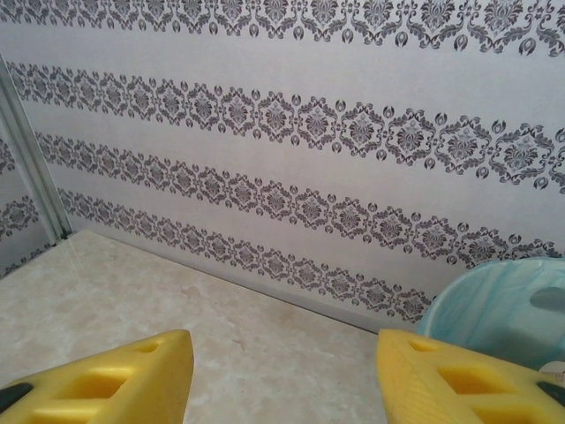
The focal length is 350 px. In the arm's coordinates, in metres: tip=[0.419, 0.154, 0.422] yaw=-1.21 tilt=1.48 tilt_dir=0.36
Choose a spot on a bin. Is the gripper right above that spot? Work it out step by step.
Bin: at (494, 309)
Spot straight below the gripper: below the image
Gap right in the image ≈ 0.192 m
Gap up in the image ≈ 0.160 m
Image right, in the arm's axes = (cos(yaw), sin(yaw)) = (cos(-1.21), sin(-1.21)) = (0.353, -0.936)
Image up, in the arm's axes = (-sin(yaw), cos(yaw)) = (0.936, 0.353)
Move = gap right × image right + gap up × image up = 0.192 × (0.353, -0.936) + 0.160 × (0.936, 0.353) = (0.218, -0.123) m
New position = tip + move = (0.419, 0.154) + (0.218, -0.123) = (0.637, 0.031) m
Distance to move = √(0.218² + (-0.123)²) = 0.250 m
Lined up (within 0.02 m)? 0.250 ≥ 0.02, so no
